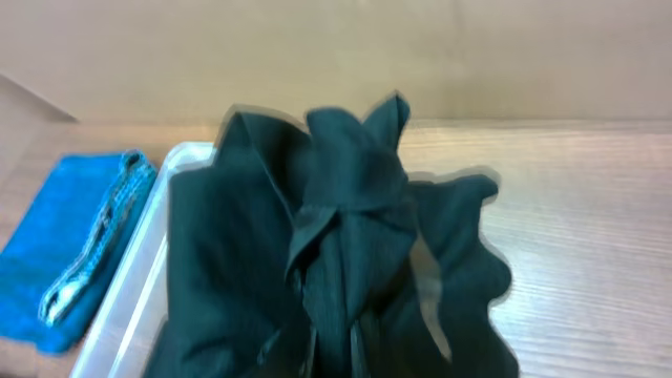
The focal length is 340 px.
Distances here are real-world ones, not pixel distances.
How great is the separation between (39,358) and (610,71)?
0.883m

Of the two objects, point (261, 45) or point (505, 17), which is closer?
point (505, 17)

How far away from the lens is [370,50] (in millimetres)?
427

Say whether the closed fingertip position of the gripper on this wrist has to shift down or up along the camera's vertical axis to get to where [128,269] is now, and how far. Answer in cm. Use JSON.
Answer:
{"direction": "down", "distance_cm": 6.0}

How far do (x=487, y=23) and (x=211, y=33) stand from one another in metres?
0.344

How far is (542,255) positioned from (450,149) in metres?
0.176

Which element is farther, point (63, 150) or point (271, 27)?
point (63, 150)

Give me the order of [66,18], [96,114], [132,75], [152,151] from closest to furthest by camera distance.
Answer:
1. [66,18]
2. [132,75]
3. [152,151]
4. [96,114]

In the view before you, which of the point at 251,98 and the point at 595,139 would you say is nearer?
the point at 595,139

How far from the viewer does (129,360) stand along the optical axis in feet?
1.296

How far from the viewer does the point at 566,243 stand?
0.385 meters

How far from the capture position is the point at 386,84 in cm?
47.0

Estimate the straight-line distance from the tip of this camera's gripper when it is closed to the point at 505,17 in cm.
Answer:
37.5

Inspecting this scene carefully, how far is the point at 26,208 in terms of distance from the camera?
2.342ft

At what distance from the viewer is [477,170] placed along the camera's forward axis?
0.452 metres

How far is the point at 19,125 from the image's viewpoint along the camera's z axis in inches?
31.24

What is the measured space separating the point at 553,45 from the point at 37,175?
991mm

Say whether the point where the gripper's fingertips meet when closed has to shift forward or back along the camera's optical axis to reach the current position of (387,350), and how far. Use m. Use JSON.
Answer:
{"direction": "back", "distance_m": 0.033}

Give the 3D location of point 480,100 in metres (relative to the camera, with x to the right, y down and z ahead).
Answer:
(0.197, -0.117, 0.453)

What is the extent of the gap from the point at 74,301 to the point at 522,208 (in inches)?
25.38

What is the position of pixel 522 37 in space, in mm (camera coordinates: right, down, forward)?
(204, -162, 363)

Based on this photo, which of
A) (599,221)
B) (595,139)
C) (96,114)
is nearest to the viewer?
(599,221)

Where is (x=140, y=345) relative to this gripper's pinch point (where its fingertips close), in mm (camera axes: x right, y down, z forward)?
(-231, 155, 310)

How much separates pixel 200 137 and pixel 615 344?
0.672m

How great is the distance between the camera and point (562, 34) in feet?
1.147

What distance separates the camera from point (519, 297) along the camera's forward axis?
0.376m

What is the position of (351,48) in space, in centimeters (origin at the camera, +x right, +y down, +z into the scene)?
(2.3, -17.6, 43.0)
